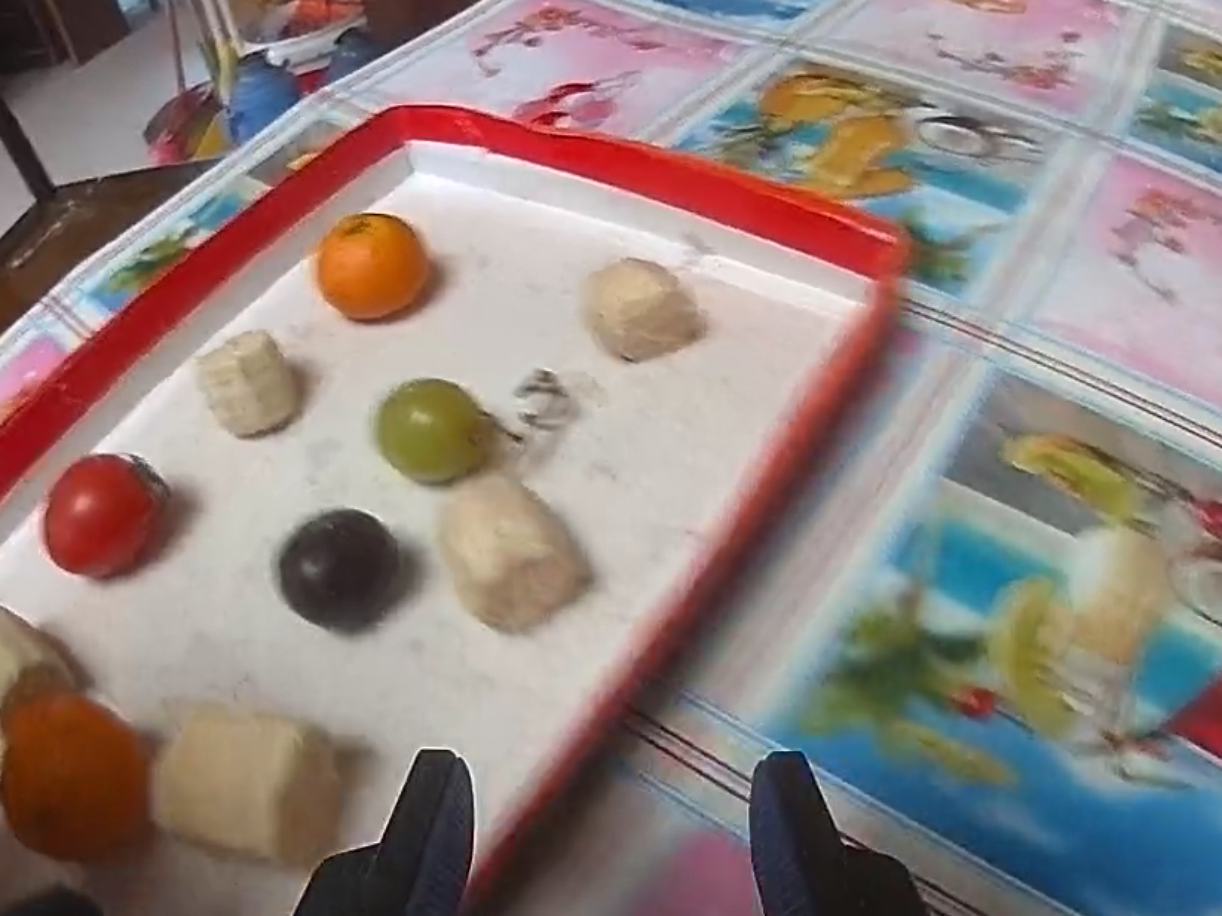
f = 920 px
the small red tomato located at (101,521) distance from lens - 205 mm.
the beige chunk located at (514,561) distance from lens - 182 mm.
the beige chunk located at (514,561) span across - 26 mm.
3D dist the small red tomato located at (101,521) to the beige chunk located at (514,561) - 111 mm.
